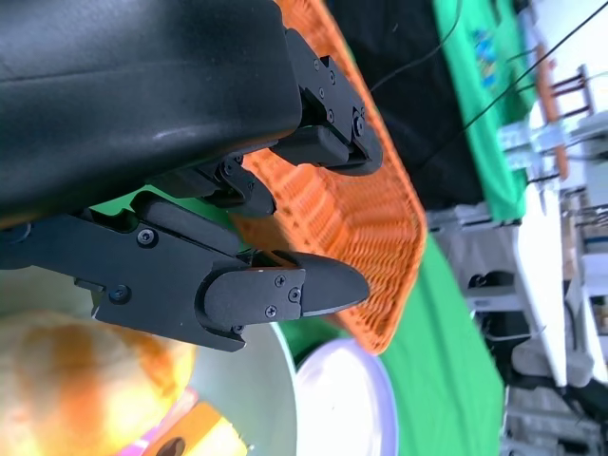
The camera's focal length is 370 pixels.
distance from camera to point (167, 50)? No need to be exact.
About 6 cm.
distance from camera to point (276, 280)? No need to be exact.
About 10 cm.
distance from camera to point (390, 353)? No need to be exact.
About 48 cm.
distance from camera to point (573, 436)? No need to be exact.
About 238 cm.
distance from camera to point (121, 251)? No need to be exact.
About 8 cm.
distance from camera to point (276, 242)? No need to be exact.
About 30 cm.
